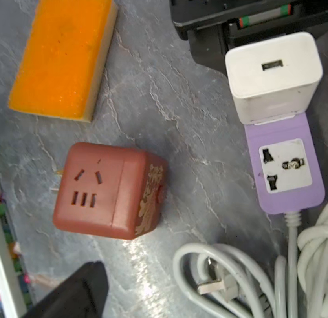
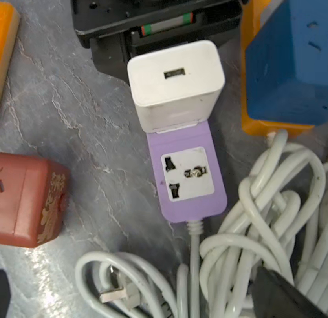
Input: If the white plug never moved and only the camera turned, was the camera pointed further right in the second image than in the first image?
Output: yes
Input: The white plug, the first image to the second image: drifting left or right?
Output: left
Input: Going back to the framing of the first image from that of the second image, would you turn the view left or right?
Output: left
